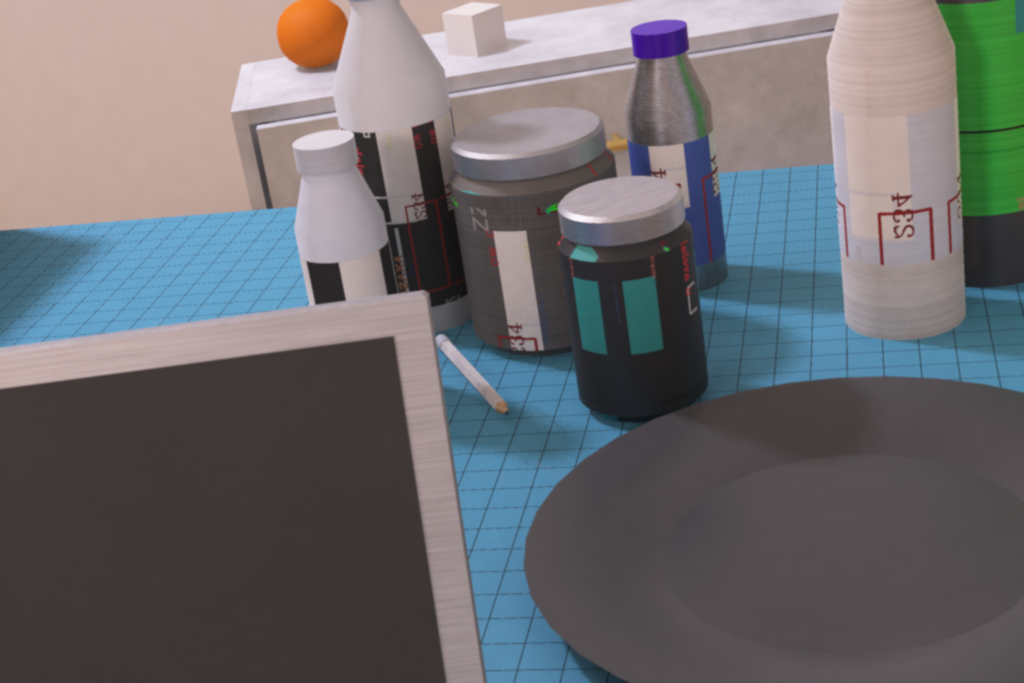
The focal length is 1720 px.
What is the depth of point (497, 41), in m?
1.763
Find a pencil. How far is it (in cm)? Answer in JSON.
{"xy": [472, 374], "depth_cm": 86.8}
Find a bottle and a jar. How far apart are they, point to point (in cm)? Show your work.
Bottle: pixel (677, 136), depth ~ 90.5 cm
Jar: pixel (522, 219), depth ~ 85.6 cm
Gap in the image plane ~ 9.5 cm
Depth gap = 90.5 - 85.6 = 4.9 cm
Straight-line distance = sqrt(gap in the image plane**2 + depth gap**2) = sqrt(9.5**2 + 4.9**2) = 10.7 cm
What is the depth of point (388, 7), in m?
0.889
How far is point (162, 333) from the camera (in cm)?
40.8
